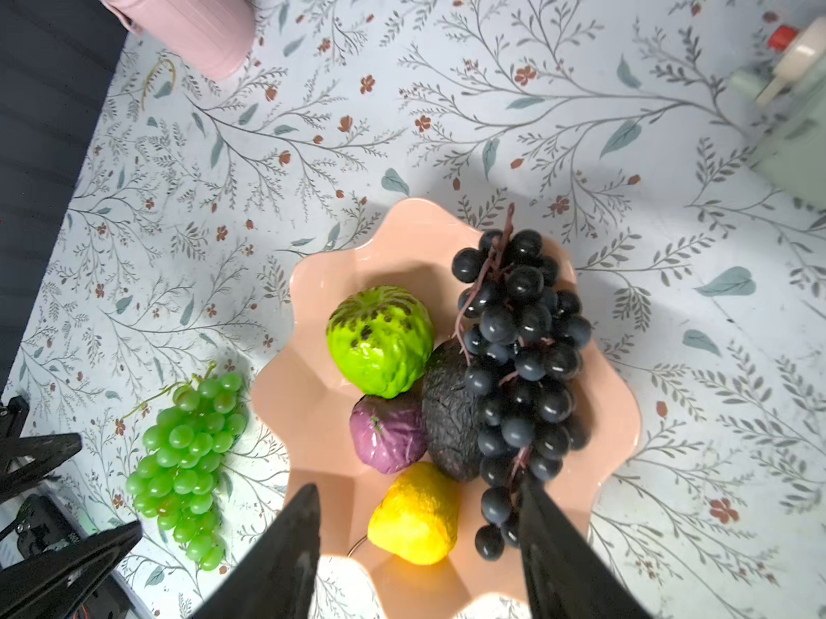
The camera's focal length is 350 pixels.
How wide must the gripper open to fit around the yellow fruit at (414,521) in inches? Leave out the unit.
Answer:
2.0
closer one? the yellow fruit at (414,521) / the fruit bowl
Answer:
yellow fruit
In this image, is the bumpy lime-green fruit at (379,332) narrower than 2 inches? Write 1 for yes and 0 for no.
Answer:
0
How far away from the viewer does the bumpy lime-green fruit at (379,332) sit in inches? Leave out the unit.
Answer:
8.7
